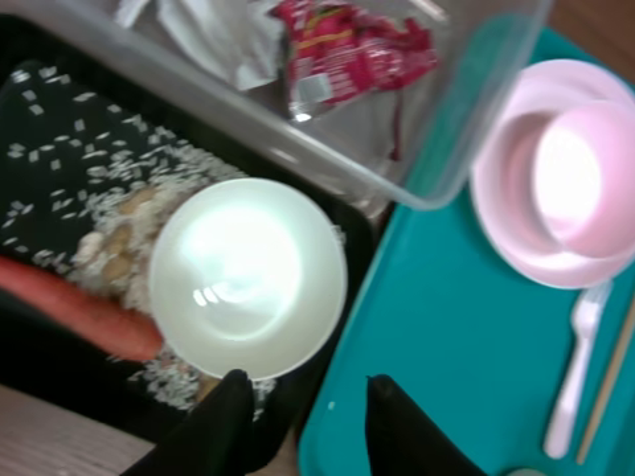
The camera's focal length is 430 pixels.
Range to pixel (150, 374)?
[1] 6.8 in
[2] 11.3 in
2

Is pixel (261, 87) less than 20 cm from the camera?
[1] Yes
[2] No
2

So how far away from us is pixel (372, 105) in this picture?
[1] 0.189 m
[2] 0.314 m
2

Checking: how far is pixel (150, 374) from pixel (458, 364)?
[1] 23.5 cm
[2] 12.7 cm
1

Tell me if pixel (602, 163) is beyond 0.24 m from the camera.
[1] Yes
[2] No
1

